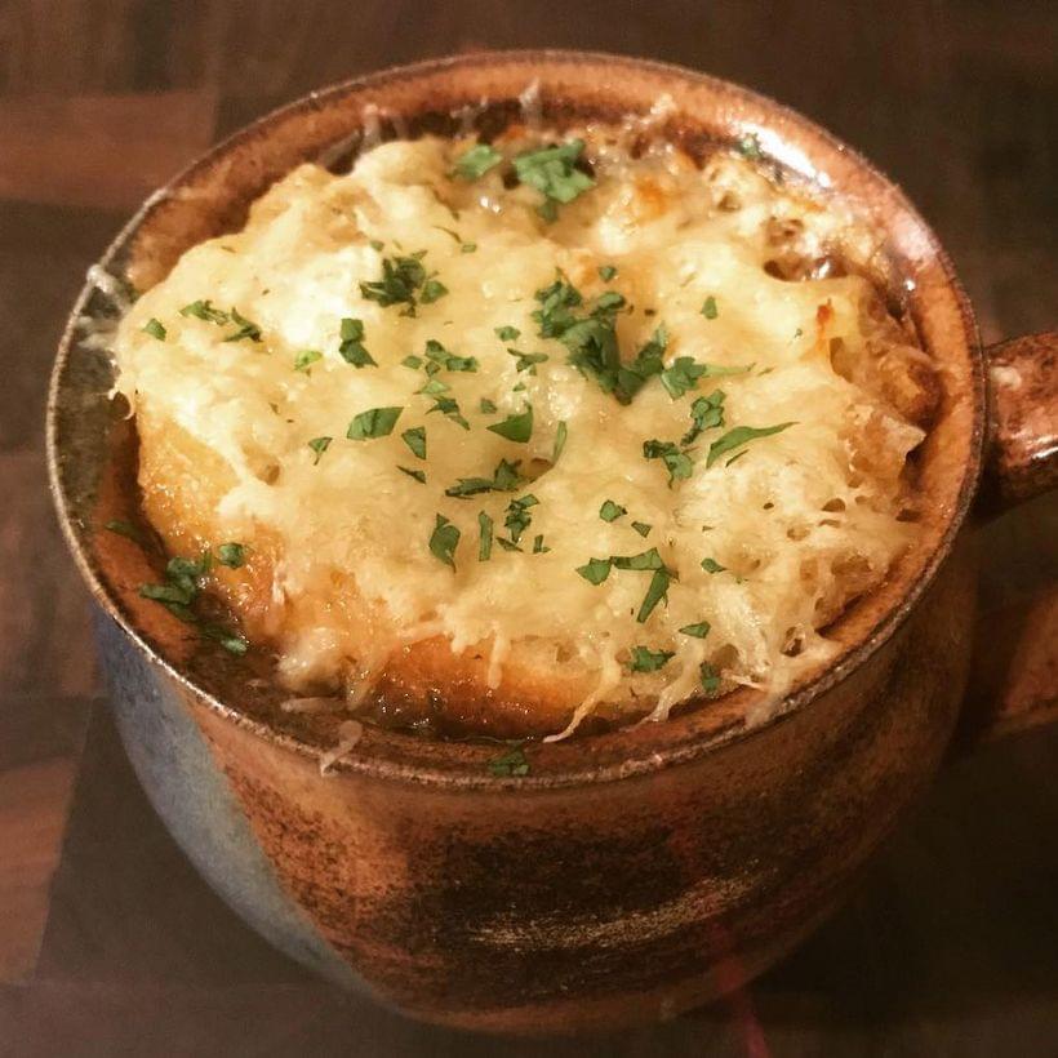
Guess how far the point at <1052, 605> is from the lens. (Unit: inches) The point at <1052, 605> sits about 10.0 inches away.
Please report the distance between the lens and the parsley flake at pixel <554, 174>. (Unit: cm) Somewhere near 26.7 centimeters.
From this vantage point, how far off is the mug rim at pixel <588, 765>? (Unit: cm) Roughly 20.3 centimeters.
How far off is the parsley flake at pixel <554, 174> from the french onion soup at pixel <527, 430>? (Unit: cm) ~4.9 centimeters
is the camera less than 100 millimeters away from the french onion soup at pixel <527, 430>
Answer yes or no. no
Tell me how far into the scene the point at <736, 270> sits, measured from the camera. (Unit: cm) 24.6 centimeters, roughly.
